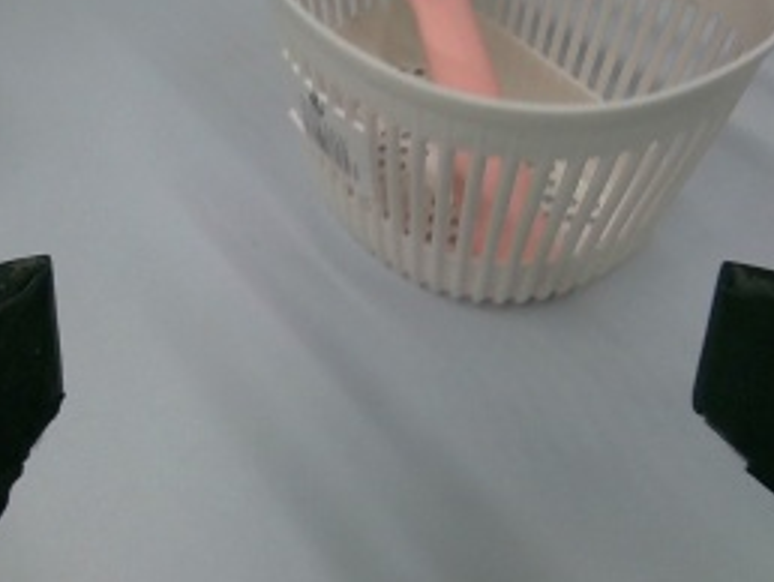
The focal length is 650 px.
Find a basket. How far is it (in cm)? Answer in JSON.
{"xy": [631, 7], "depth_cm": 23.3}
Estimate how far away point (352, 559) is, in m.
0.187
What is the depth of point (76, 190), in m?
0.284
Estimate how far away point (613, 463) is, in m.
0.196
